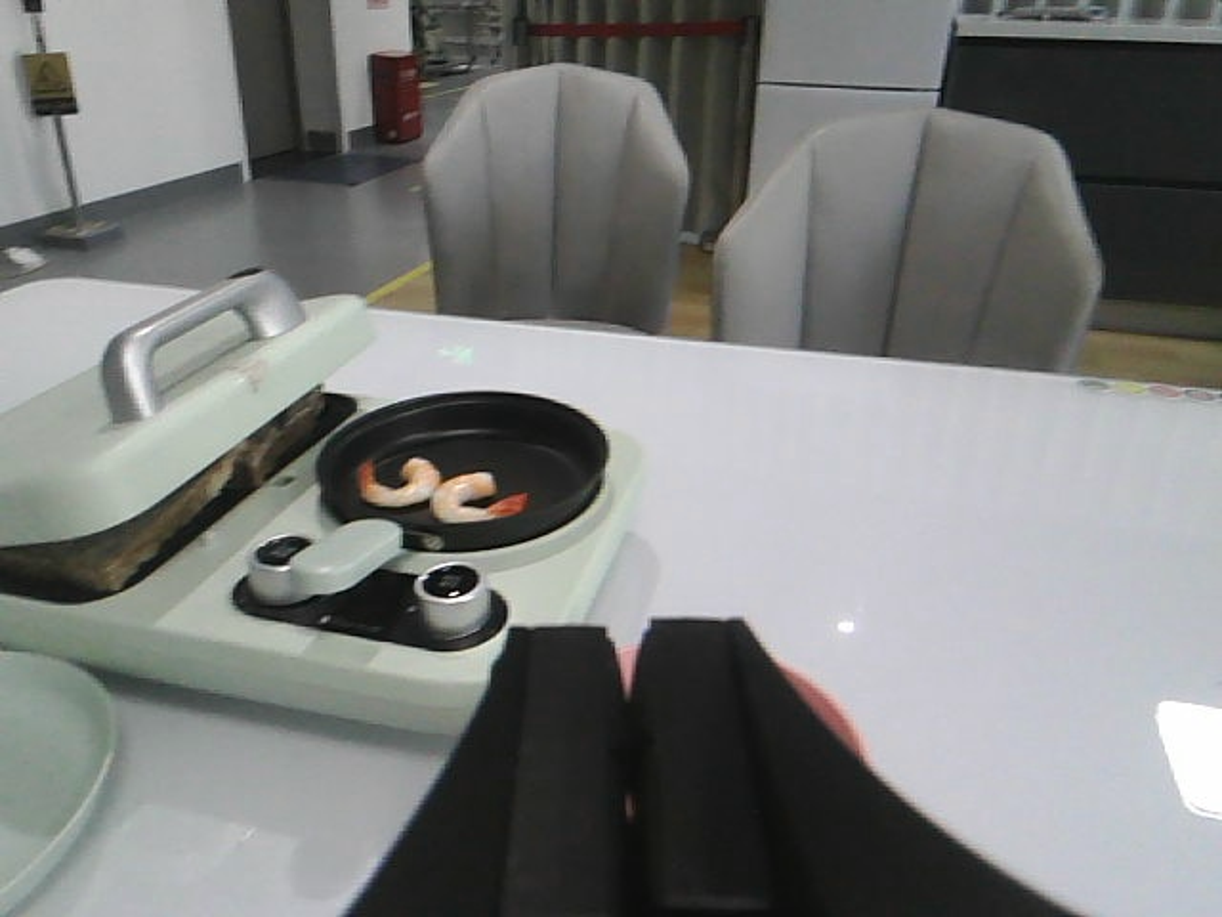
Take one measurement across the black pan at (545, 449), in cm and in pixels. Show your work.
Physical size ≈ 15.8 cm
Edge pixels: (317, 471), (602, 471)
Size in pixels = 602 - 317 = 285 px
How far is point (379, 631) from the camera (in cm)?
42.1
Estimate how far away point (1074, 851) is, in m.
0.391
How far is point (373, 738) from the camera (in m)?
0.444
